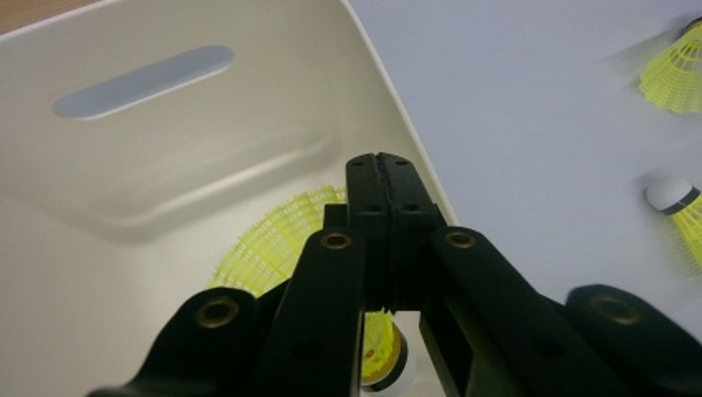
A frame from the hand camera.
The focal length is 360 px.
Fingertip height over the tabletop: 6.4 inches
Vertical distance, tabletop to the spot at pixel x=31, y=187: 3.1 inches
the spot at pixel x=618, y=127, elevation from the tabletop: 0.0 inches
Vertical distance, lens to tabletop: 10.6 inches
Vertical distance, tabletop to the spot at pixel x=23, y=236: 3.2 inches
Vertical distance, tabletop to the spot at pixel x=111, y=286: 0.7 inches
